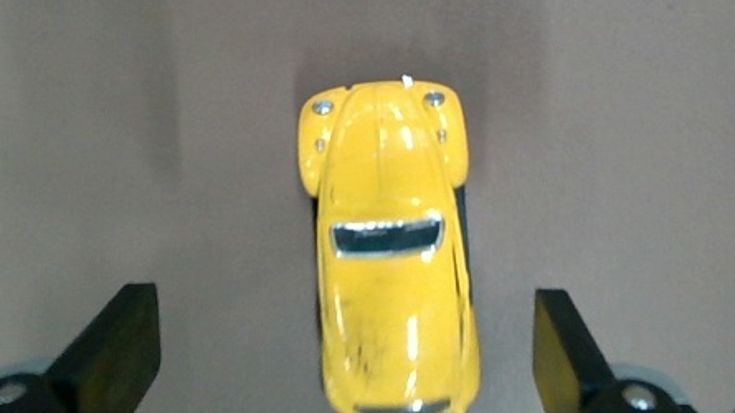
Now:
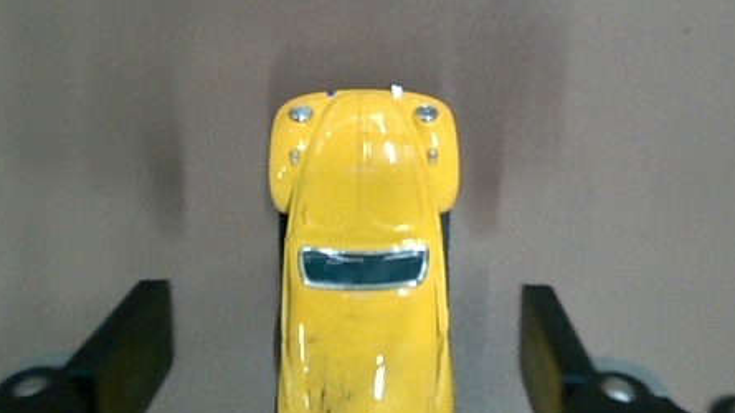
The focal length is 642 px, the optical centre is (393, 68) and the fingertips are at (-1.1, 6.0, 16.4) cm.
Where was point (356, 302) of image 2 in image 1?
[383, 269]
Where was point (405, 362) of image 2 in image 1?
[431, 319]
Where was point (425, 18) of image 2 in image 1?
[427, 12]
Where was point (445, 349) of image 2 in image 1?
[466, 307]
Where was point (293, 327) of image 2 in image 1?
[329, 294]
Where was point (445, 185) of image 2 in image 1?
[456, 162]
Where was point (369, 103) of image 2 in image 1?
[382, 93]
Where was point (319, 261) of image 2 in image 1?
[348, 235]
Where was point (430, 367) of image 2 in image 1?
[454, 323]
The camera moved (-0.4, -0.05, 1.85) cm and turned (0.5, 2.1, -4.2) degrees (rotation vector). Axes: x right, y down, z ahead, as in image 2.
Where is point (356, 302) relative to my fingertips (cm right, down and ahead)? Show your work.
Same point in image 1: (383, 269)
Lens distortion: small
Without the rotation = (383, 269) rotated by (-0.5, -2.1, 4.2) degrees = (344, 273)
Disparity in y = 273 - 302 = -29 px
Pixels from centre = 273 - 68 = 205 px
Depth = (focal length · move down - pixels from centre · move ahead) / disparity = (642 · (-0.05) - 205 · 1.85) / (-29) = (-32.1 - 379.25) / (-29) = -411.35 / (-29) = 14.2 cm
Right of the camera = (x - centre x) · depth / focal length = (356 - 393) · 14.2 / 642 = -0.8 cm
Down from the camera = (y - centre y) · depth / focal length = (302 - 68) · 14.2 / 642 = 5.2 cm
Offset = (right, down, depth) - fingertips = (-0.8, 5.2, 14.2) - (-1.1, 6.0, 16.4) = (0.3, -0.8, -2.2) cm
Between the fingers? maybe
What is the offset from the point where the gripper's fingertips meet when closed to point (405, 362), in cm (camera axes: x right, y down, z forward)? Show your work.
Same point in image 1: (431, 319)
Lens distortion: small
Without the rotation = (431, 319) rotated by (-0.5, -2.1, 4.2) degrees = (389, 326)
Disparity in y = 326 - 362 = -36 px
Pixels from centre = 326 - 68 = 258 px
Depth = (focal length · move down - pixels from centre · move ahead) / disparity = (642 · (-0.05) - 258 · 1.85) / (-36) = (-32.1 - 477.3) / (-36) = -509.4 / (-36) = 14.1 cm
Right of the camera = (x - centre x) · depth / focal length = (405 - 393) · 14.1 / 642 = 0.3 cm
Down from the camera = (y - centre y) · depth / focal length = (362 - 68) · 14.1 / 642 = 6.5 cm
Offset = (right, down, depth) - fingertips = (0.3, 6.5, 14.1) - (-1.1, 6.0, 16.4) = (1.4, 0.5, -2.3) cm
Between the fingers? yes
